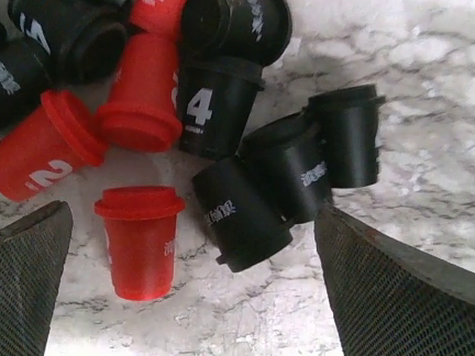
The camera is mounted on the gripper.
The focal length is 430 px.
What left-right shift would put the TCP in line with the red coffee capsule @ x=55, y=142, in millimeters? left 47
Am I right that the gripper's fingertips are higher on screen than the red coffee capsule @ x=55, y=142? no
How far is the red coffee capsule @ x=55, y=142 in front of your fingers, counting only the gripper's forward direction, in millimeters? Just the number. 27
